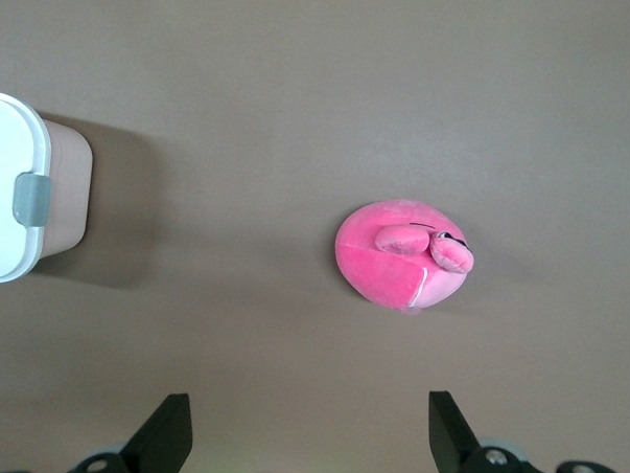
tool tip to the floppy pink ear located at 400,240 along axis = 0.295 metres.
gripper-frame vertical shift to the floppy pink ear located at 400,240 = Up 0.040 metres.
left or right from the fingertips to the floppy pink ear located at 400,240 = Right.
